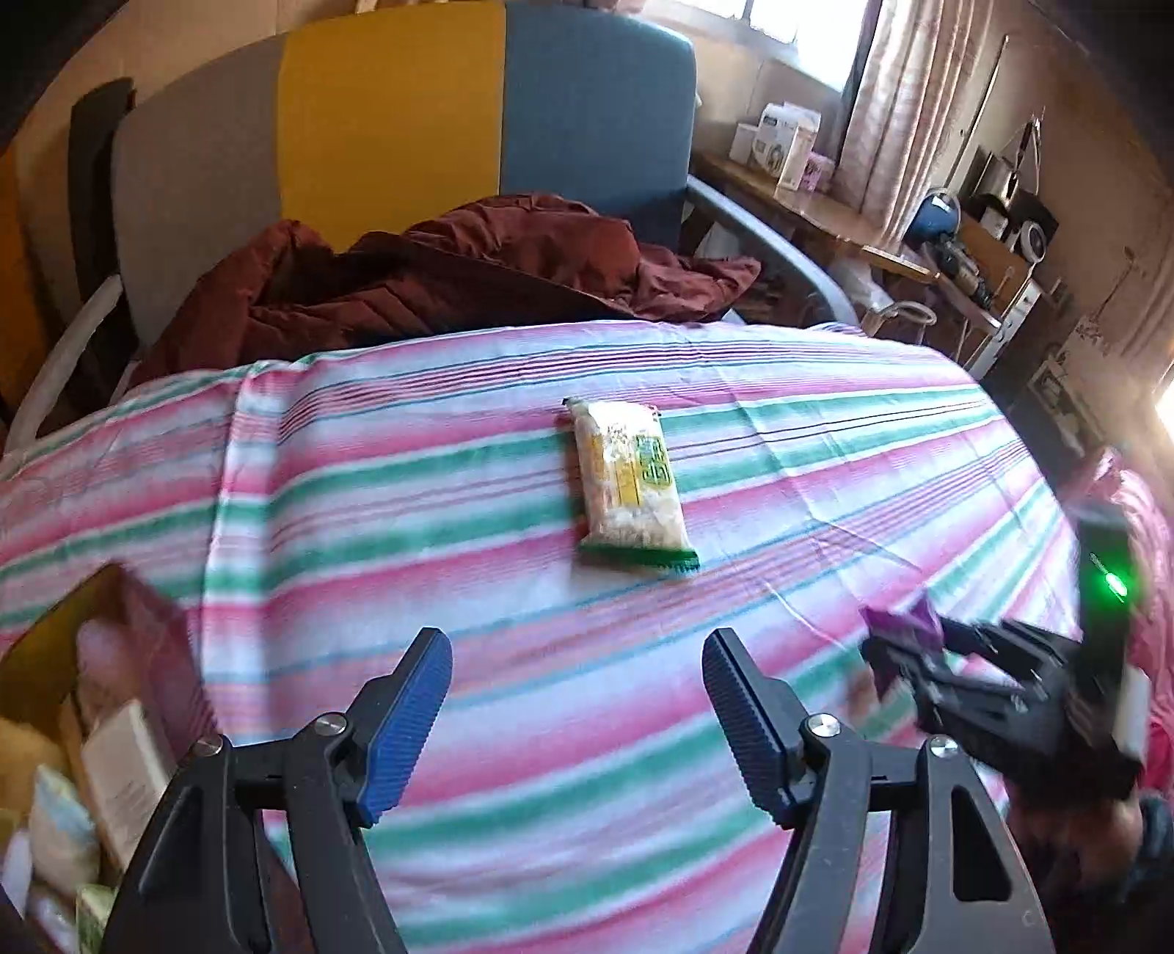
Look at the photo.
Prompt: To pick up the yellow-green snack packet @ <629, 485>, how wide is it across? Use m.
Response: 0.049 m.

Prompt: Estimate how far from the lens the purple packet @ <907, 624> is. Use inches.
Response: 7.4 in.

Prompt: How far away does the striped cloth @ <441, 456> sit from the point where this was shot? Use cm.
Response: 24.0 cm.

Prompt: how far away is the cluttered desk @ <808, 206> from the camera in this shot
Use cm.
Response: 74.0 cm.

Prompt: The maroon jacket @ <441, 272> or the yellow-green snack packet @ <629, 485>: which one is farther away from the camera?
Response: The maroon jacket.

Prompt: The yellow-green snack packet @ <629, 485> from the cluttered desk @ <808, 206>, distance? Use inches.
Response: 38.4 in.

